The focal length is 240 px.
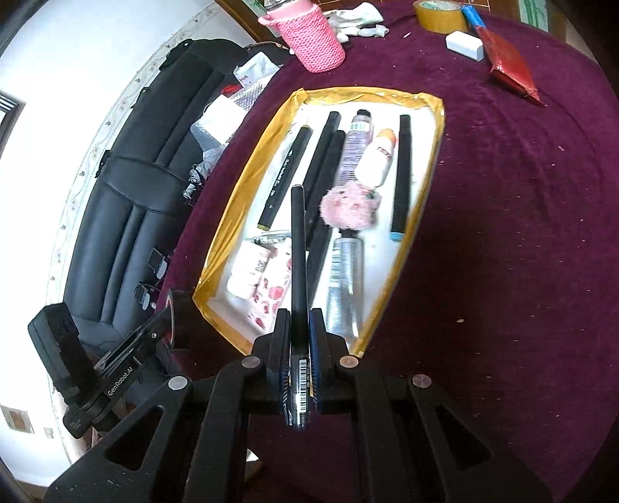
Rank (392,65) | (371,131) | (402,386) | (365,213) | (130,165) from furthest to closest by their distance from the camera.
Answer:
(130,165) → (392,65) → (371,131) → (365,213) → (402,386)

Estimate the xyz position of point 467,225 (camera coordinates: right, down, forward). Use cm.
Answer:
(14.5, -2.5, 16.5)

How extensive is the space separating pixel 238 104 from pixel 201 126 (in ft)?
0.633

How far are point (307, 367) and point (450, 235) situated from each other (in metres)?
0.158

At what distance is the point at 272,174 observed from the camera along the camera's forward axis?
27.4 cm

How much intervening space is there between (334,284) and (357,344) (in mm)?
55

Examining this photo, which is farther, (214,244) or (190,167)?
(190,167)

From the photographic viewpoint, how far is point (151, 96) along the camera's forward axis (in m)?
0.789

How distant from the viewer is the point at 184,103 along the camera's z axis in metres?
0.874

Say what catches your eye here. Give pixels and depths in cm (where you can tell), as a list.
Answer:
- pink crocheted cup (313,39)
- shallow cardboard tray (431,101): 16.0 cm
- deep purple velvet cloth (503,231)
- red packet (510,65)
- tan tape ring (439,15)

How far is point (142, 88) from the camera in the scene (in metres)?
0.843

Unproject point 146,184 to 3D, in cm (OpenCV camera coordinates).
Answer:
(-66.4, -30.6, 86.8)

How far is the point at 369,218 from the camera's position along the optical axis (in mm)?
181

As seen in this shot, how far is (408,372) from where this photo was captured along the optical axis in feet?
0.527

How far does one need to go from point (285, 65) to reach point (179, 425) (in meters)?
0.530

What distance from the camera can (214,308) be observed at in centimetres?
25.0

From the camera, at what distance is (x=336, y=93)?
0.223 meters

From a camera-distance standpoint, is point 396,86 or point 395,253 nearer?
point 395,253
